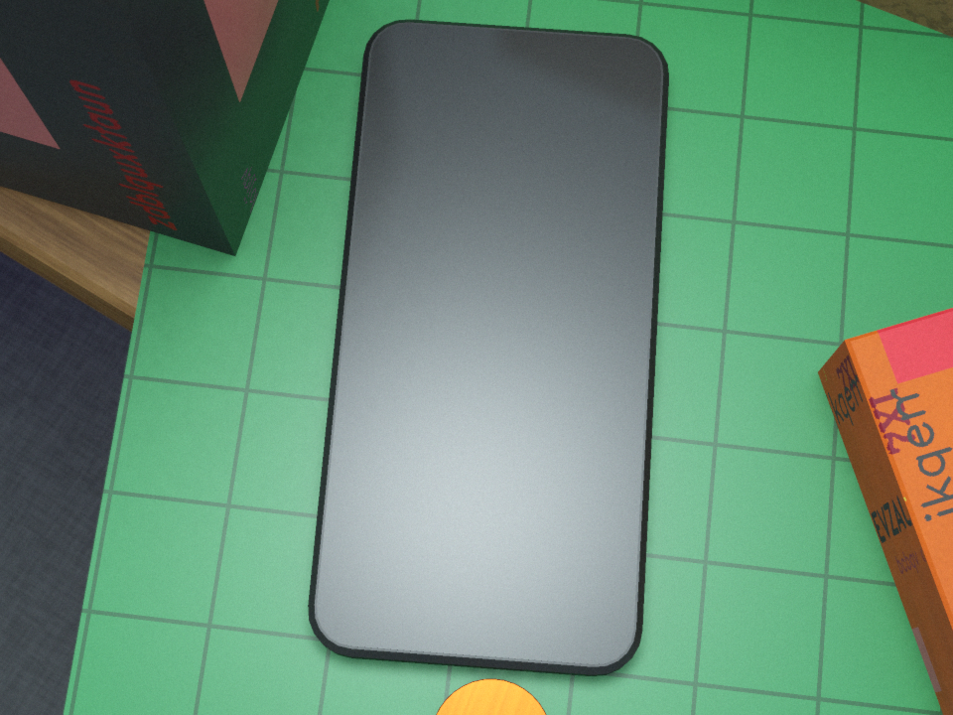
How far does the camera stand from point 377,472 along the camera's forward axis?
342mm

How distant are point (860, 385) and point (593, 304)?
6.0cm

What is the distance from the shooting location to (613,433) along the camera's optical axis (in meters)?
0.344

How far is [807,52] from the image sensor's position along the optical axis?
1.233 feet

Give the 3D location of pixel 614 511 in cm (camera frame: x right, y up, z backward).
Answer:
(2.9, -3.3, -34.0)

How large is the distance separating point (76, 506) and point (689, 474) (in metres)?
0.781

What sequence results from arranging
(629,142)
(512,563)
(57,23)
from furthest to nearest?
(629,142), (512,563), (57,23)

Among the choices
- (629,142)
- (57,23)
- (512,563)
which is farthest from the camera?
(629,142)

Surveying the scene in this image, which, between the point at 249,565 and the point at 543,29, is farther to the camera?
the point at 543,29

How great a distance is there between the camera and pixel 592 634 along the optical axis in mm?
334

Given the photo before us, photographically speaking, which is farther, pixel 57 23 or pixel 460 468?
pixel 460 468

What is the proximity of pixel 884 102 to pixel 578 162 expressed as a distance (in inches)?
2.92

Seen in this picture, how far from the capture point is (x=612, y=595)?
336mm

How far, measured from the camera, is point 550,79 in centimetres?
36.5

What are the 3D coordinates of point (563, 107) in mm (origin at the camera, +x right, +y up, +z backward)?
(20, 56, -363)

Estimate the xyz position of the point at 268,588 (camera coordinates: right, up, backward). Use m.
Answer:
(-0.044, -0.049, -0.344)

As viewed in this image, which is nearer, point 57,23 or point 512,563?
point 57,23

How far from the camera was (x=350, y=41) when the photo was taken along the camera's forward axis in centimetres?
37.7

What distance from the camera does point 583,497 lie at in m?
0.341

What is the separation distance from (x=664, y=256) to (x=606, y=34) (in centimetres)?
5.3

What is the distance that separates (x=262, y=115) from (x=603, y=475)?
10.7 centimetres

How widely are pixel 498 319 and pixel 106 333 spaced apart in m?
0.786

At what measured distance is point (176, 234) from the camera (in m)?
0.360
